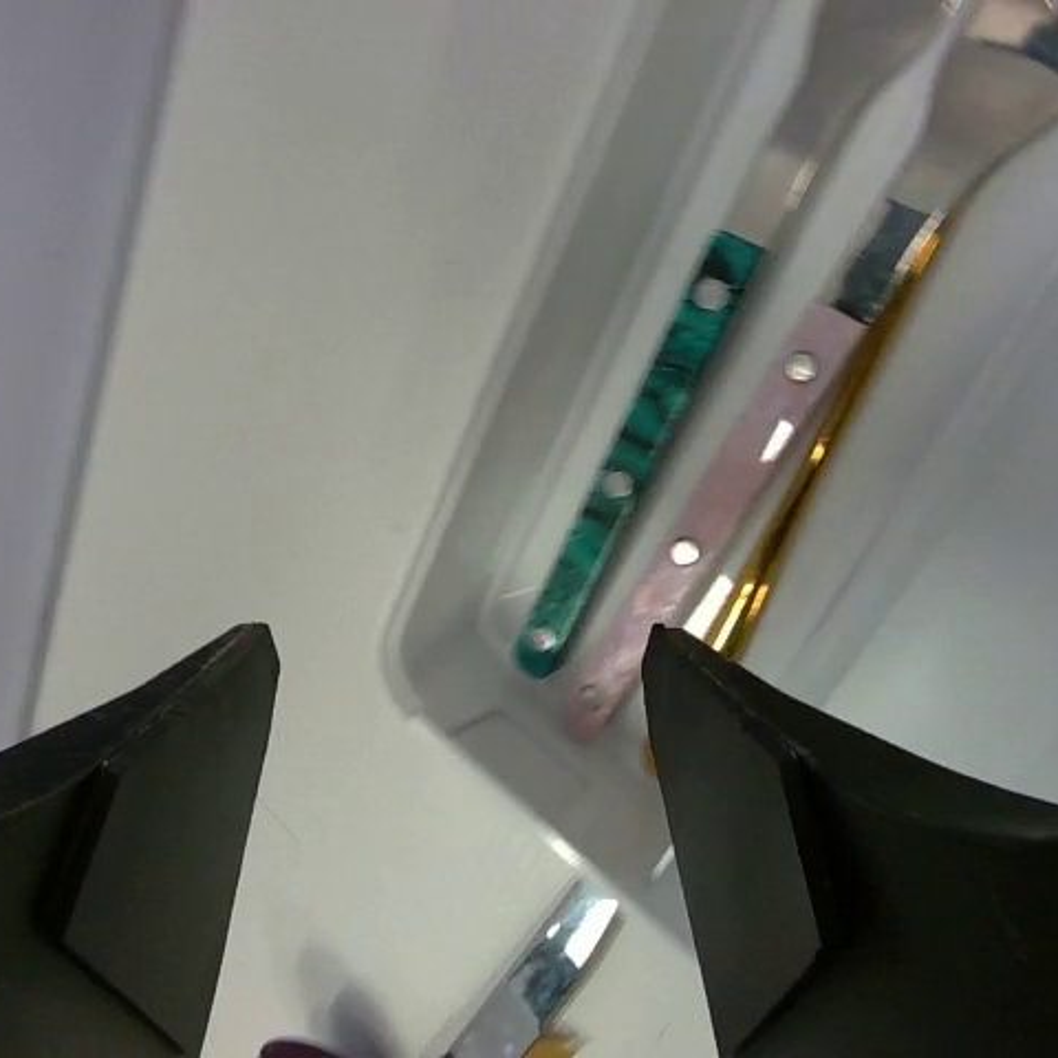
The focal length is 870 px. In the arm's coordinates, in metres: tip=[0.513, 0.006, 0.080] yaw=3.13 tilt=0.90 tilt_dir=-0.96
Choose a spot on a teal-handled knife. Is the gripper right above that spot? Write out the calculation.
Teal-handled knife: at (867, 42)
Spot straight below the gripper: (632, 576)
Offset right in the image ≈ 0.044 m
Offset up in the image ≈ 0.108 m
Image right, in the arm's axes = (cos(yaw), sin(yaw)) = (cos(3.13), sin(3.13)) = (-1.000, 0.012)
Image up, in the arm's axes = (-sin(yaw), cos(yaw)) = (-0.012, -1.000)
Move = offset right · image right + offset up · image up = 0.044 · (-1.000, 0.012) + 0.108 · (-0.012, -1.000) = (-0.045, -0.107) m
New position = tip + move = (0.513, 0.006) + (-0.045, -0.107) = (0.468, -0.101) m
Length of the move = √((-0.045)² + (-0.107)²) = 0.116 m
Lined up (within 0.02 m)? 0.116 ≥ 0.02, so no
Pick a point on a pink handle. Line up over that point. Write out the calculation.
Pink handle: at (823, 342)
Spot straight below the gripper: (632, 576)
Offset right in the image ≈ 0.040 m
Offset up in the image ≈ 0.052 m
Image right, in the arm's axes = (cos(yaw), sin(yaw)) = (cos(3.13), sin(3.13)) = (-1.000, 0.012)
Image up, in the arm's axes = (-sin(yaw), cos(yaw)) = (-0.012, -1.000)
Move = offset right · image right + offset up · image up = 0.040 · (-1.000, 0.012) + 0.052 · (-0.012, -1.000) = (-0.041, -0.052) m
New position = tip + move = (0.513, 0.006) + (-0.041, -0.052) = (0.472, -0.046) m
Length of the move = √((-0.041)² + (-0.052)²) = 0.066 m
Lined up already (within 0.02 m)? 0.066 ≥ 0.02, so no
